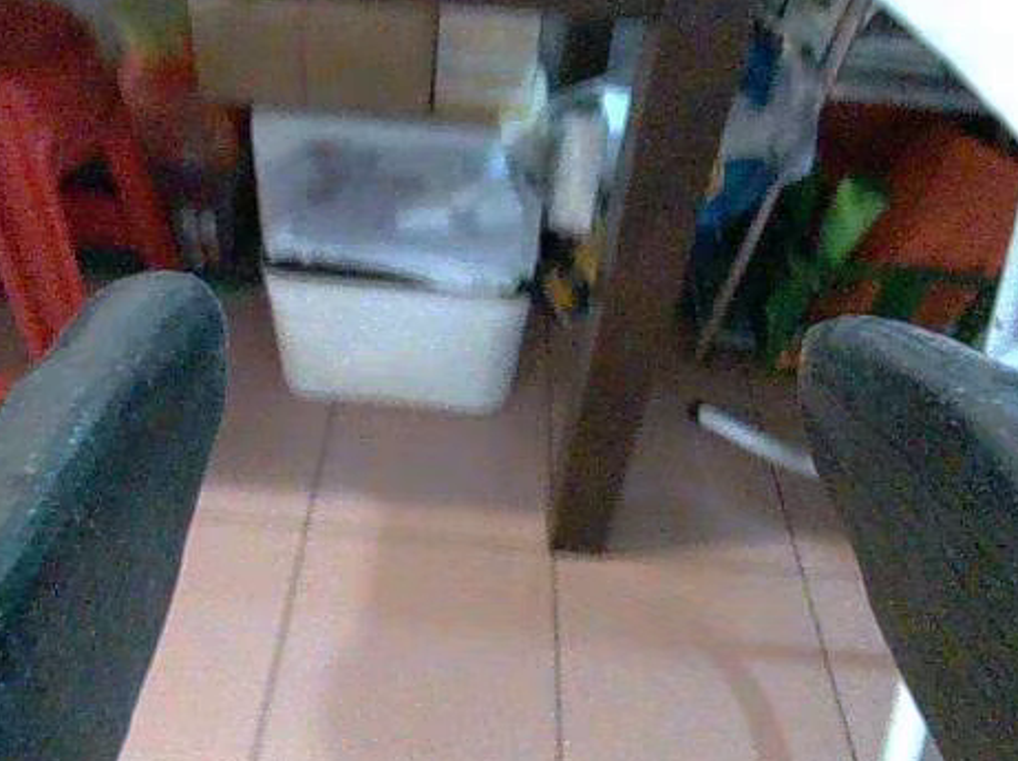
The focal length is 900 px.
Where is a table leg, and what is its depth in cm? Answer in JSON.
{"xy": [685, 80], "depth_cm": 62.3}
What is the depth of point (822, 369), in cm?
9.9
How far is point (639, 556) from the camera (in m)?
0.987
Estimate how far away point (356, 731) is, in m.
0.836
